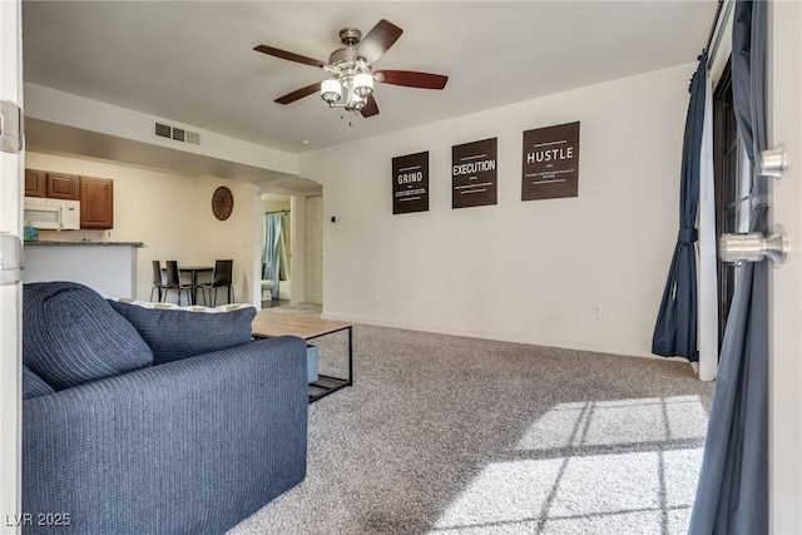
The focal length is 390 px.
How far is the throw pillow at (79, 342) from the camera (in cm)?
107.8
